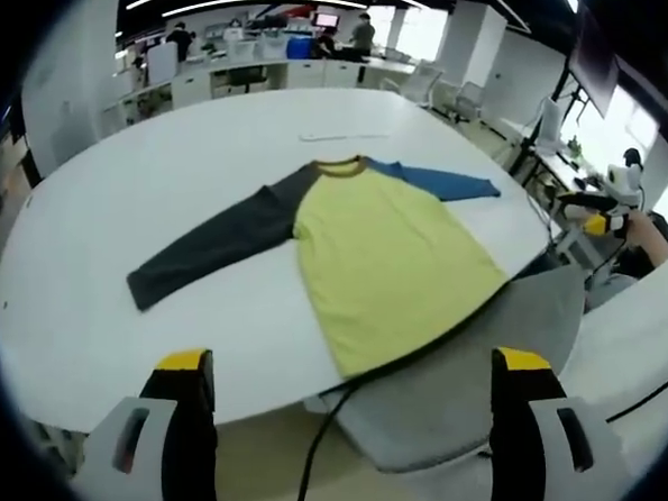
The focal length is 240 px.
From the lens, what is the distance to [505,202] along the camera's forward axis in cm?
57.9

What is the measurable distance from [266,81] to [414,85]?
194.3 centimetres

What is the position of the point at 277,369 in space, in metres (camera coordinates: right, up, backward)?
(-0.072, -0.147, -0.266)

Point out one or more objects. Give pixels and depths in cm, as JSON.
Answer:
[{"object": "grey office chair", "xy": [476, 370], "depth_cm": 27.9}, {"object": "big white table", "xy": [151, 201], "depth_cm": 41.8}, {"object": "shirt", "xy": [380, 256], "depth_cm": 38.9}]

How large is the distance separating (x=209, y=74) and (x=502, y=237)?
2.506 m

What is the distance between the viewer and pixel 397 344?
29.9 cm

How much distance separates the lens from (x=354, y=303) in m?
0.332

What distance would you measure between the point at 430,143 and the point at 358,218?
0.528m

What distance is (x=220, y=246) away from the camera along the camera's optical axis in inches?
14.36

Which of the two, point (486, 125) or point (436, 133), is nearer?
point (436, 133)

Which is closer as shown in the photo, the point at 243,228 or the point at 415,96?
the point at 243,228

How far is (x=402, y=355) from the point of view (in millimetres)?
289

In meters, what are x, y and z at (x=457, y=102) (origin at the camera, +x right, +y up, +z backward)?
(1.864, 2.309, -2.805)

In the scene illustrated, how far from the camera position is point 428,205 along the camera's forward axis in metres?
0.490

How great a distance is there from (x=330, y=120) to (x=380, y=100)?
0.464 meters

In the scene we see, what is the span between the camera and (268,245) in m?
0.382

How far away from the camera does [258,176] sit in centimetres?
49.4

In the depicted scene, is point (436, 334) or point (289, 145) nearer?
point (436, 334)
